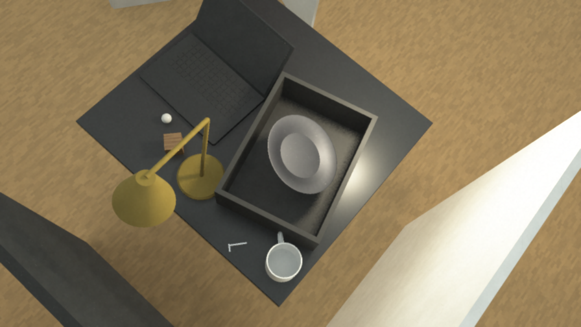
> Kindly provide the distance between the plate seen at [302, 154] and the laptop seen at [220, 67].
0.40m.
> Depth estimate for the block seen at [172, 142], please.
1.35m.
> What's the camera's distance to pixel [165, 73]?
1.46m.
> Between pixel [298, 7] and the mug seen at [283, 261], how far is it?
1.55m.
> From the block seen at [172, 142], how far is pixel [455, 155]?
1.58m.
